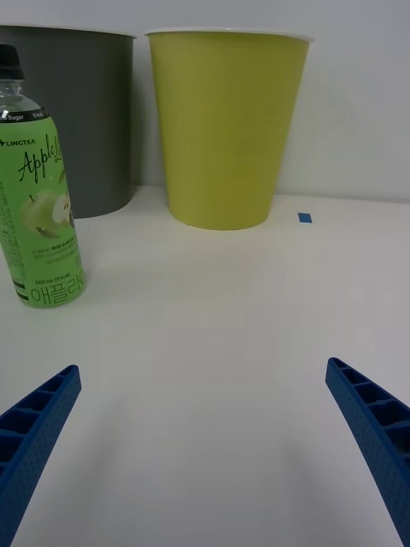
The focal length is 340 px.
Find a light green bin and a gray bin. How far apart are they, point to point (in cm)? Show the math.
Light green bin: pixel (225, 125), depth ≈ 38.9 cm
Gray bin: pixel (82, 116), depth ≈ 41.9 cm
Offset in the image plane ≈ 18.0 cm
Depth offset = 41.9 - 38.9 = 3.0 cm
Straight-line distance = √(offset in the image plane² + depth offset²) = √(18.0² + 3.0²) = 18.2 cm
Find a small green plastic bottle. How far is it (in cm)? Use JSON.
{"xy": [36, 197], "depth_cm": 26.1}
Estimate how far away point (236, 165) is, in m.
0.419
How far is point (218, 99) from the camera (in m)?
0.372
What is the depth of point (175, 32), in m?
0.346
